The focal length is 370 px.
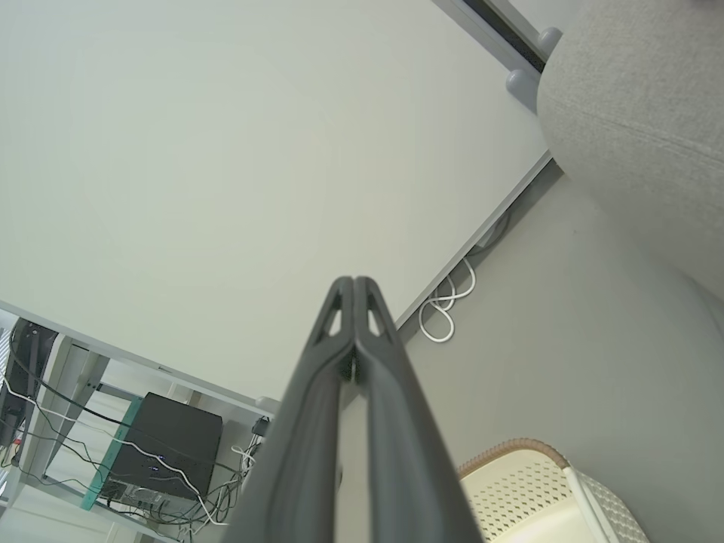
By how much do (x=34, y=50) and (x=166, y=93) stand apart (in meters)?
0.21

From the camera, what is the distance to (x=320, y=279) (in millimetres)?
823

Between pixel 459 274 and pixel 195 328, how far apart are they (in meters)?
0.64

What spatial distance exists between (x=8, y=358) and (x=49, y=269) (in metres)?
0.52

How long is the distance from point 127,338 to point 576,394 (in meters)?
0.93

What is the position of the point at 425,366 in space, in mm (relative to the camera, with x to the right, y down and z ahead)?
(146, 223, 862)

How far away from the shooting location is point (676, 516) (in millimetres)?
383

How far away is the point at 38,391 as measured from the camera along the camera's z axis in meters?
1.08

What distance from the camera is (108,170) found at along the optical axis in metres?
0.66

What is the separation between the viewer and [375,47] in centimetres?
60.0

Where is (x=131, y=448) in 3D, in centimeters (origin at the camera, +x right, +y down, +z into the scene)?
(-109.0, 83.7, 169.6)

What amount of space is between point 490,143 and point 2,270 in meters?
1.03

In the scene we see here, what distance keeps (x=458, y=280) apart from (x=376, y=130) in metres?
0.42

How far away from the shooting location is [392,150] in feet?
2.26

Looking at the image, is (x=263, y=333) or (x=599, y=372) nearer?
(x=599, y=372)

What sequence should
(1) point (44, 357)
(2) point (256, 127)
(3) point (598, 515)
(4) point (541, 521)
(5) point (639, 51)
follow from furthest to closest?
(1) point (44, 357) → (2) point (256, 127) → (4) point (541, 521) → (3) point (598, 515) → (5) point (639, 51)

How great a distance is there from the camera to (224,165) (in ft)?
2.21

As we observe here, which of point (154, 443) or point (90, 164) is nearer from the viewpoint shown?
point (90, 164)

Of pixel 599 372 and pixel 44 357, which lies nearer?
pixel 599 372

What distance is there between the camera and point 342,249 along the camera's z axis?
788mm

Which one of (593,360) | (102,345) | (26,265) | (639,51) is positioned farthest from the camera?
(102,345)

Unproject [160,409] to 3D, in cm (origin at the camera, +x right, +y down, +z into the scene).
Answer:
(-114.9, 78.3, 205.7)

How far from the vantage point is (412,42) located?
60.2 cm
